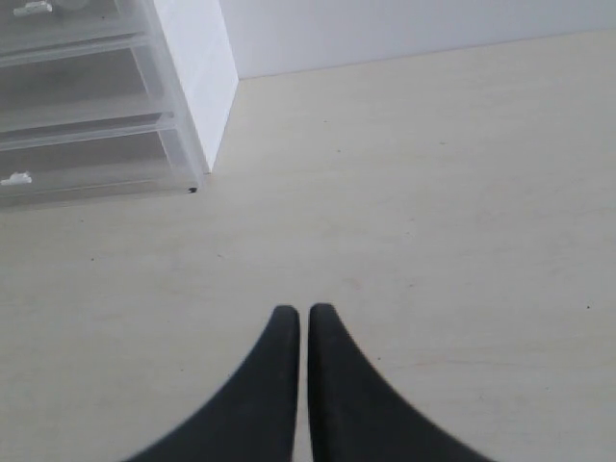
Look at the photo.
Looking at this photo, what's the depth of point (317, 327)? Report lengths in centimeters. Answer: About 10.3 cm.
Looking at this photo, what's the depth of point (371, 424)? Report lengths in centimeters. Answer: About 6.8 cm.
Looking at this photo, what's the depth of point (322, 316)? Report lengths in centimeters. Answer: About 11.1 cm.
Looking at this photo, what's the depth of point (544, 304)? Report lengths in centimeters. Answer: About 31.7 cm.
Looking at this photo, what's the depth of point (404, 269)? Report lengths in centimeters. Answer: About 35.9 cm.
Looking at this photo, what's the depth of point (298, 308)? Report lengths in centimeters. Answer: About 34.4 cm.
